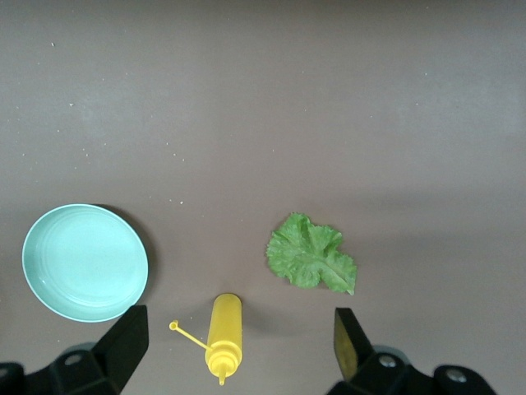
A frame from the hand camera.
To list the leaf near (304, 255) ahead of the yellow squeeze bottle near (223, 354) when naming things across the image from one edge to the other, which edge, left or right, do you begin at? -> Right.
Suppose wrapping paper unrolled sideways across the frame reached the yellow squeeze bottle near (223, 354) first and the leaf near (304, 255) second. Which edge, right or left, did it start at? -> Left.
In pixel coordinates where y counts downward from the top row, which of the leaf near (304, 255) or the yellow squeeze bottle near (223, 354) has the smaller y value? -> The leaf.
